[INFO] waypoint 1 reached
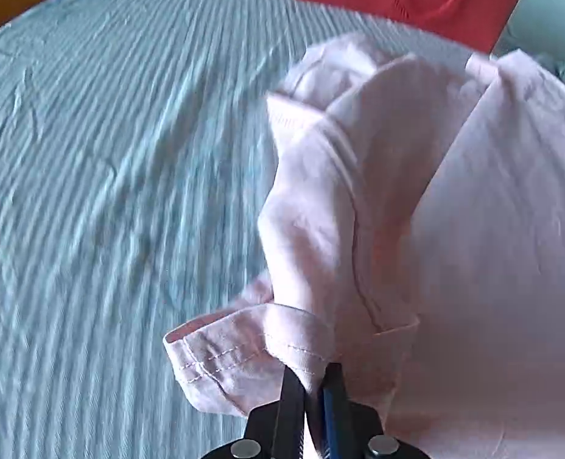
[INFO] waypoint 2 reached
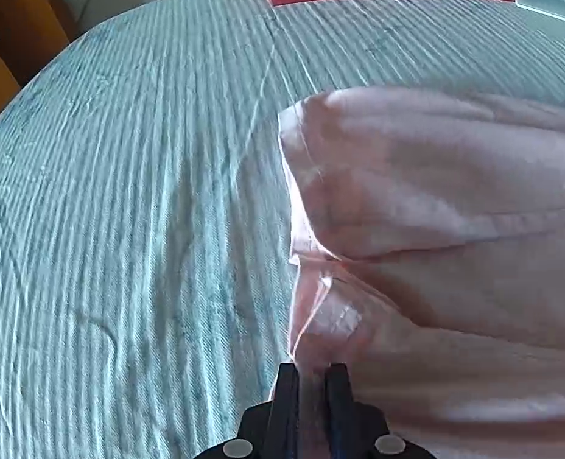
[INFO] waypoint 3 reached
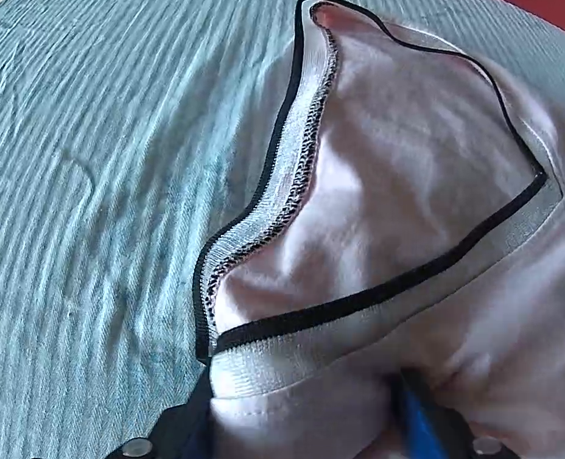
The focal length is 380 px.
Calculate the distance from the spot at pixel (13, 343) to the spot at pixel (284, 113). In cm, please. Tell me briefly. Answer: Close to 15.2 cm.
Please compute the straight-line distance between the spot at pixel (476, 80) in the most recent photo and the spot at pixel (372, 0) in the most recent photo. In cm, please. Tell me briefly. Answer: Close to 12.2 cm.
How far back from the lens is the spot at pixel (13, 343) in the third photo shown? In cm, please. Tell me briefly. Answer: Maybe 12.5 cm.
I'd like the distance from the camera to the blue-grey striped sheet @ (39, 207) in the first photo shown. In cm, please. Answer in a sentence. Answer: It's 17.5 cm away.
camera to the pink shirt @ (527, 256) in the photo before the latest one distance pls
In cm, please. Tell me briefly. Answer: Approximately 13.0 cm.
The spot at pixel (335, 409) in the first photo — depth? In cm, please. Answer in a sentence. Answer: Its depth is about 8.6 cm.
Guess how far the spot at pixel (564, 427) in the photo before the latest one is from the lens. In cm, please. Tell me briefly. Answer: 8.7 cm.
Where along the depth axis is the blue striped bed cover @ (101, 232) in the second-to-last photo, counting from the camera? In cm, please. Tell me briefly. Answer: 19.3 cm.
